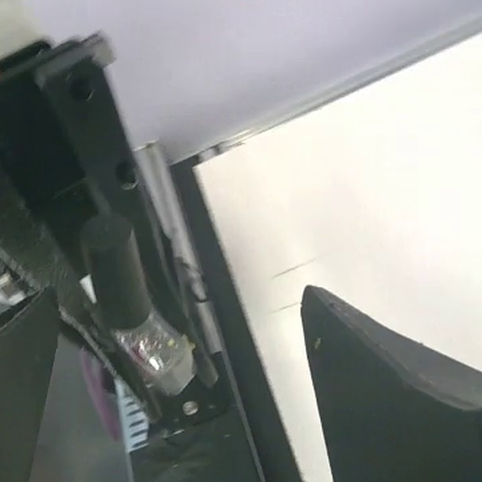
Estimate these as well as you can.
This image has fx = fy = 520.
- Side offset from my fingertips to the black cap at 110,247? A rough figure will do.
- 2 centimeters left.
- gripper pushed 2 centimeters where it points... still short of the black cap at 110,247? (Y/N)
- N.
